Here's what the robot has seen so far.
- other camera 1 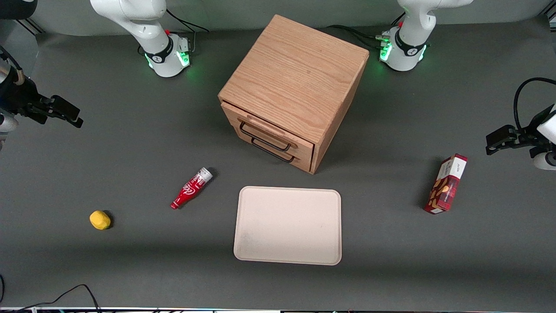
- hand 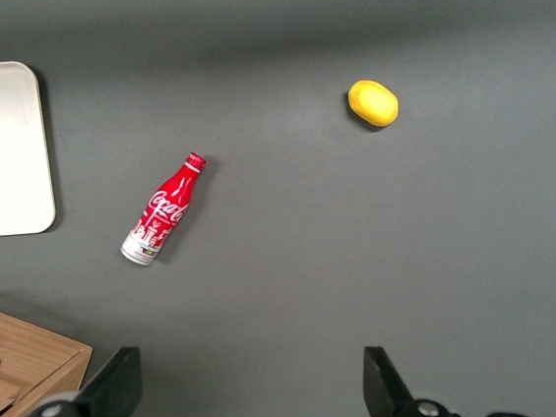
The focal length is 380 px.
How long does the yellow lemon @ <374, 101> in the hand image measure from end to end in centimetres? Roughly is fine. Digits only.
8

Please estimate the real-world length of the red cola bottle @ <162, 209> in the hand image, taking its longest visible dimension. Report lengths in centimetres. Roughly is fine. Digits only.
20

